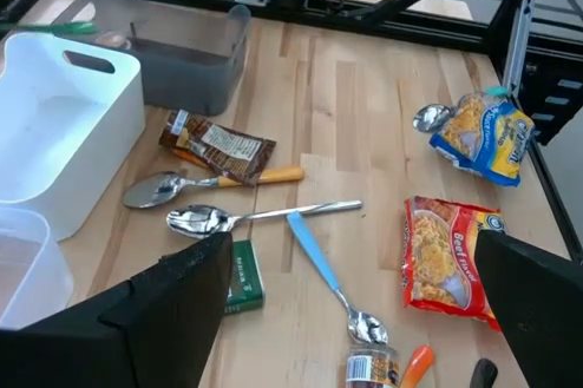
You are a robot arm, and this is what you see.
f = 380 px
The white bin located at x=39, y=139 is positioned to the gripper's left.
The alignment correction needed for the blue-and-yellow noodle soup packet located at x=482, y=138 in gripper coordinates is 187 millimetres right and 58 millimetres down.
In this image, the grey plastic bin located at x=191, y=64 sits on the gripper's left.
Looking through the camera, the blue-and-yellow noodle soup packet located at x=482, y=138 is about 473 millimetres away.
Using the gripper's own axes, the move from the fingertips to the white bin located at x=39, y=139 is 319 millimetres left, 45 millimetres down and 304 millimetres forward.
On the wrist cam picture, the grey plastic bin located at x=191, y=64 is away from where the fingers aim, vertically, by 31 millimetres up.
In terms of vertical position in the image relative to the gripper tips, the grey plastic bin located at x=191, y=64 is further up.
